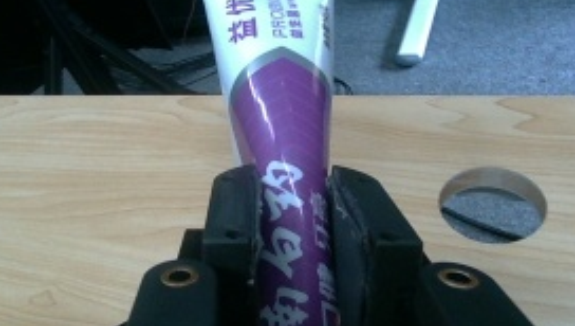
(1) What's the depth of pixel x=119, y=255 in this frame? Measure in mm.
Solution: 280 millimeters
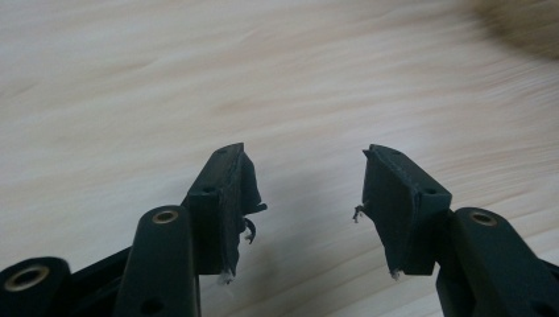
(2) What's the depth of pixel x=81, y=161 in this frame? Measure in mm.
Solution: 152 millimeters
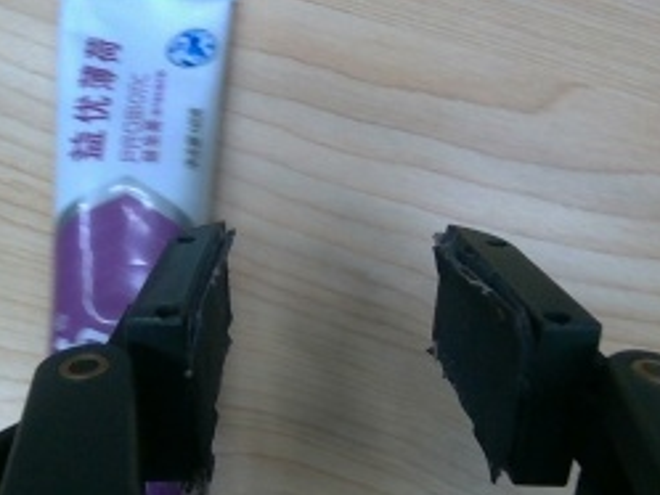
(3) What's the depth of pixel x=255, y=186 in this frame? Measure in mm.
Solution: 147 millimeters
